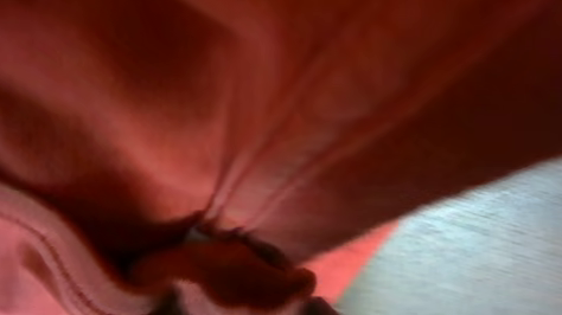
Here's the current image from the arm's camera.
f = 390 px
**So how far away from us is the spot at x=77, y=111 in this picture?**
Maybe 0.096 metres.

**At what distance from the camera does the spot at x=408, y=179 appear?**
Estimated at 0.118 metres.

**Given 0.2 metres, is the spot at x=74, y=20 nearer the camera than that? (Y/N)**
Y

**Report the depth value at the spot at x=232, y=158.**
0.104 metres from the camera.

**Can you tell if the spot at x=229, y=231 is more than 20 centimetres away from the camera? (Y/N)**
N

